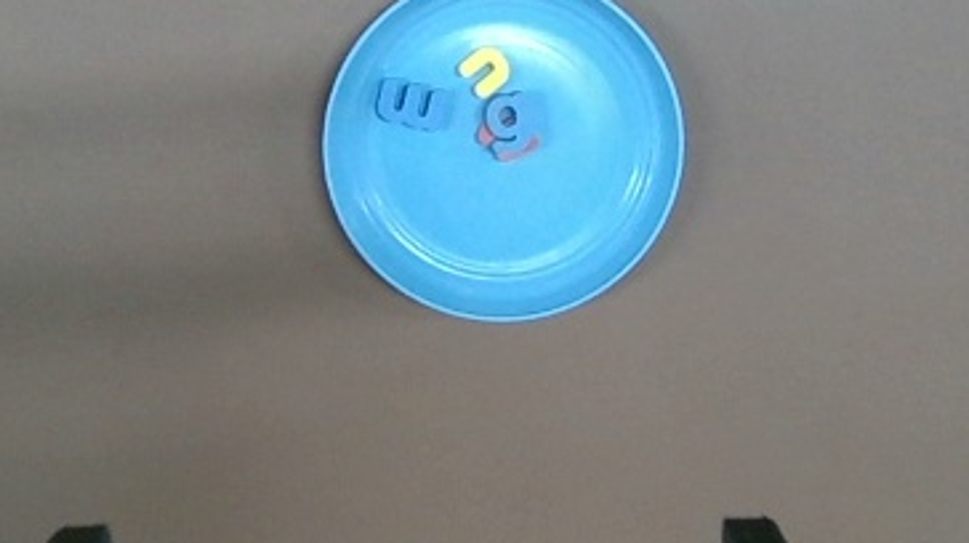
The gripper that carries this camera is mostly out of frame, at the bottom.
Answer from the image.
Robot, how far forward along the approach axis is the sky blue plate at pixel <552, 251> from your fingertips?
~430 mm
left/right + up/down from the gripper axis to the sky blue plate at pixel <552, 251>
right by 50 mm, then down by 42 mm
